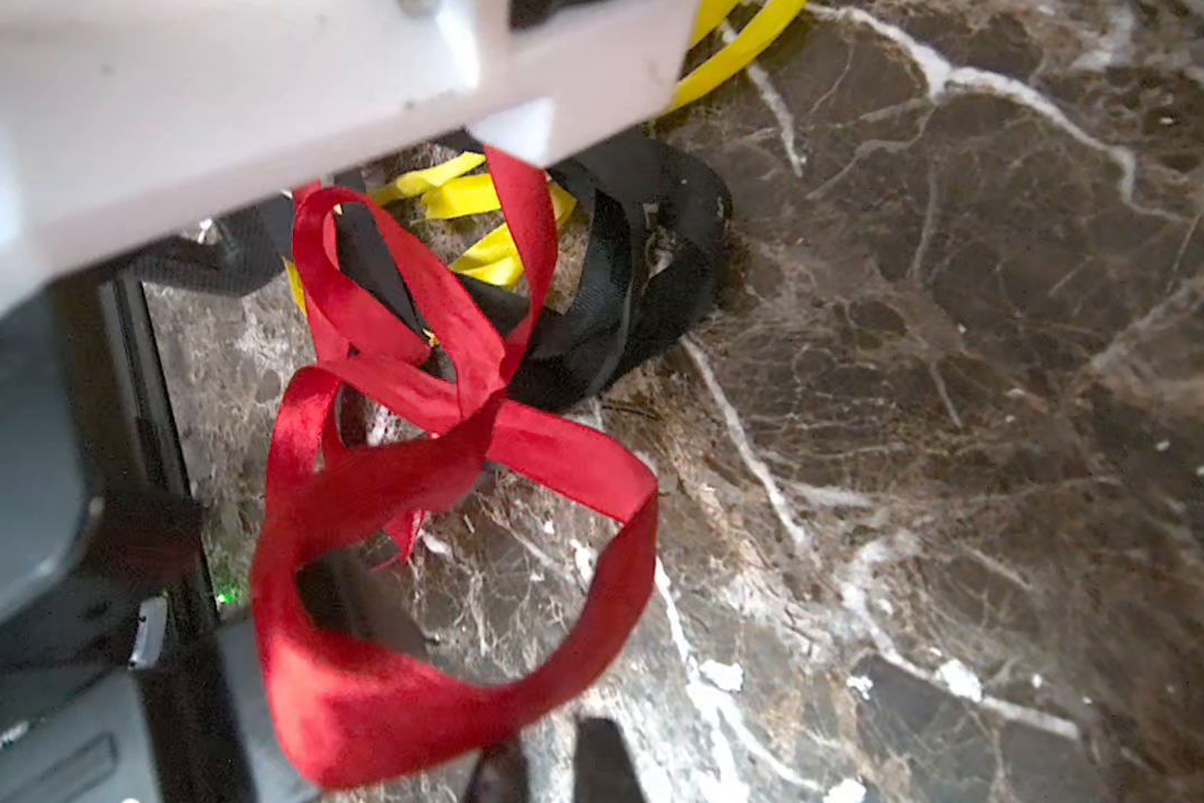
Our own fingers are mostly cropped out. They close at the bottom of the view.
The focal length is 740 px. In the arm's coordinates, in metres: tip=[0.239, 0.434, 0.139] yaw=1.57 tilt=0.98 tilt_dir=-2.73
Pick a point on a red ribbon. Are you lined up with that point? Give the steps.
Red ribbon: at (372, 713)
Where the gripper would land if lowered straight down: (551, 761)
Gap right in the picture ≈ -0.003 m
Gap up in the picture ≈ 0.006 m
Picture right, in the arm's axes = (cos(yaw), sin(yaw)) = (cos(1.57), sin(1.57)) = (0.001, 1.000)
Picture up, in the arm's axes = (-sin(yaw), cos(yaw)) = (-1.000, 0.001)
Move = gap right × picture right + gap up × picture up = -0.003 × (0.001, 1.000) + 0.006 × (-1.000, 0.001) = (-0.006, -0.003) m
New position = tip + move = (0.239, 0.434) + (-0.006, -0.003) = (0.233, 0.431) m
Length of the move = √((-0.006)² + (-0.003)²) = 0.007 m
Lined up (within 0.02 m)? 0.007 < 0.02, so yes
